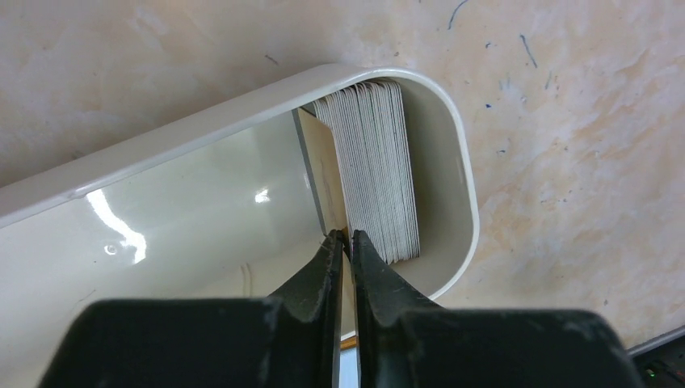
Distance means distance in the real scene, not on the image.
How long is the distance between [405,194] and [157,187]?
128 mm

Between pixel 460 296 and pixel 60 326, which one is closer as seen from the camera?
pixel 60 326

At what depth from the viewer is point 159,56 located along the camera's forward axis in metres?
0.161

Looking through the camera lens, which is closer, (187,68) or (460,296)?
(187,68)

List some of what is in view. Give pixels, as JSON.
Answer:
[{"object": "thin tan-faced flat card", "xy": [327, 174]}, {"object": "long white oblong plastic tray", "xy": [452, 121]}]

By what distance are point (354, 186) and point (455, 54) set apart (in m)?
0.106

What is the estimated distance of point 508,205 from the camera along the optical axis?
0.250m

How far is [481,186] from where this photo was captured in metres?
0.238

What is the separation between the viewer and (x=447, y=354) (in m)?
0.030

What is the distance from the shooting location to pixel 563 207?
26.6cm

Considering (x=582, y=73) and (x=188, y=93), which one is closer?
(x=188, y=93)

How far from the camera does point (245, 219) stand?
0.658ft

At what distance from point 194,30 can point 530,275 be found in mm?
292

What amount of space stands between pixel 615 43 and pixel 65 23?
0.994 feet

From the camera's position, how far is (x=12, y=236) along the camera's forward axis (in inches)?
6.81

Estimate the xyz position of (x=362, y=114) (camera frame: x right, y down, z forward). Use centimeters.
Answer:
(0.6, -3.2, 14.2)

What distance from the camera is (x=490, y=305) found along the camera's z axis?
0.287 metres

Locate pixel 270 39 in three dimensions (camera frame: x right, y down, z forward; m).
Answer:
(-0.038, -0.076, 0.170)
